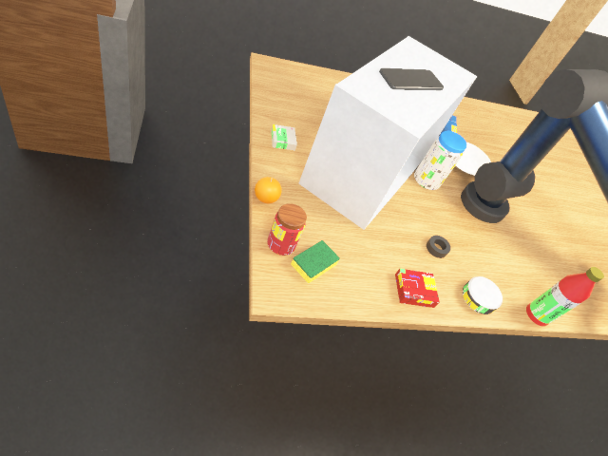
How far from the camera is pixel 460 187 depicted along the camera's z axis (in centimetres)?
128.1

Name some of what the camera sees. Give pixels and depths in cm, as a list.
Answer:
- phone (410,79): 97.6 cm

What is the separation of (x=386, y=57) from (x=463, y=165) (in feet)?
1.579

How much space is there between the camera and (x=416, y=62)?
1052mm

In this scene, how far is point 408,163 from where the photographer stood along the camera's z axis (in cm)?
127.3

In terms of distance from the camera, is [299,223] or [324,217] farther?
[324,217]

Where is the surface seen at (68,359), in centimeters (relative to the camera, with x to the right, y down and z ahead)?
(-85.0, 47.6, 159.8)

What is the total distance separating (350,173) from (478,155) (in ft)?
1.955

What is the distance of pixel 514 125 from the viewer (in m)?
1.594

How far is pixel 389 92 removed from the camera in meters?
0.932

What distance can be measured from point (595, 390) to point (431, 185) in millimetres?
1669

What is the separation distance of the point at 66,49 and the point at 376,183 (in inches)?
58.10

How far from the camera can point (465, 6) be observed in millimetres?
4945

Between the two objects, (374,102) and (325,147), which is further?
(325,147)

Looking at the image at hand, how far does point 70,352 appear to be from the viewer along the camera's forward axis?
1613mm

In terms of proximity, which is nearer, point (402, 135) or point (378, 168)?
point (402, 135)

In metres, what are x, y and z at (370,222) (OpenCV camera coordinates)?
(0.164, -0.013, 1.095)

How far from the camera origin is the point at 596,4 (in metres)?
3.216
